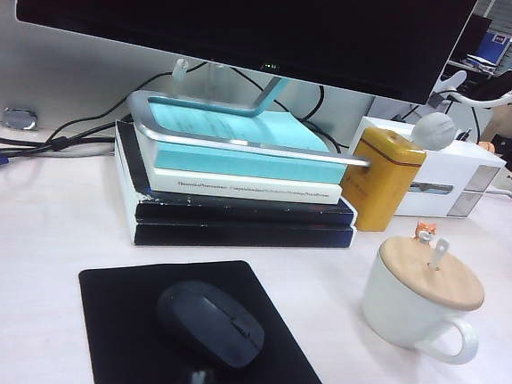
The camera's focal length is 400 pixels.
Q1. Looking at the picture, what's the actual width of the black mouse @ x=209, y=322 in mm? Just the number.
A1. 54

Q2. The black mouse @ x=209, y=322: how long in mm? Just the number.
A2. 95

Q3. How far does the black mouse @ x=209, y=322 lie from the point of view of this shot in mm? Just the number.
A3. 328

